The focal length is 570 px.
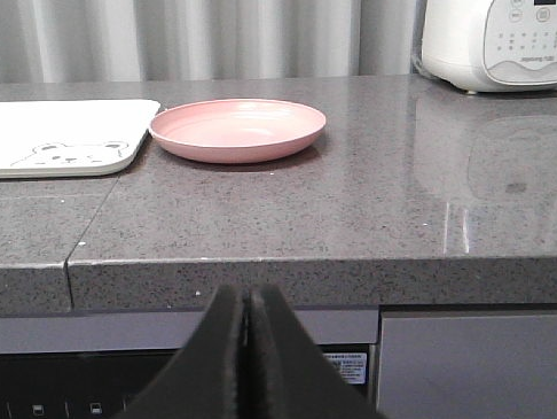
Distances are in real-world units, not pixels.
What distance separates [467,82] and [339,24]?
258mm

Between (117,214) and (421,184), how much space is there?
0.881 feet

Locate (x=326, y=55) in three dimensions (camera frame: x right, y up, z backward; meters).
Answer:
(0.084, 0.270, -0.999)

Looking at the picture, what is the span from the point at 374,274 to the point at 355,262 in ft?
0.055

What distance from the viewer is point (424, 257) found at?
15.82 inches

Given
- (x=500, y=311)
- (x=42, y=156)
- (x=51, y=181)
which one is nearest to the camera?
(x=500, y=311)

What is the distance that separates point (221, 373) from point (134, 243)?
34.9 centimetres

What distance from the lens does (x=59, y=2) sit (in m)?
0.932

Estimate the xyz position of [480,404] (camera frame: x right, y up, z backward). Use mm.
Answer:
(159, -154, -472)

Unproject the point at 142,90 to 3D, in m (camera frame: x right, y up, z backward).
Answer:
(-0.217, 0.191, -0.899)

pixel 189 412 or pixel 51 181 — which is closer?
pixel 189 412

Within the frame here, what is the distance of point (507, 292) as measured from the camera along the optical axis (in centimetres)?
41.6

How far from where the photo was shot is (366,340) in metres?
0.445

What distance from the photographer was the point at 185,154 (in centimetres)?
55.7

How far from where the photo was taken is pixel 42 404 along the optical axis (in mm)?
459

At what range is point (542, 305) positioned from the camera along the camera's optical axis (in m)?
0.437

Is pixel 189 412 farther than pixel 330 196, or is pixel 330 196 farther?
pixel 330 196

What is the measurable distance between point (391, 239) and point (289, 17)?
647 mm

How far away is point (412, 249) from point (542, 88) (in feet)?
1.730

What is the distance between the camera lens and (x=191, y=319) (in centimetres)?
42.8

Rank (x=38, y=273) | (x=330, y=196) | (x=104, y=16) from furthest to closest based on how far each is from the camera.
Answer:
1. (x=104, y=16)
2. (x=330, y=196)
3. (x=38, y=273)

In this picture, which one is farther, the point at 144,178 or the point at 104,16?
the point at 104,16

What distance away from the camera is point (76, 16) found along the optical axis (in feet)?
3.138
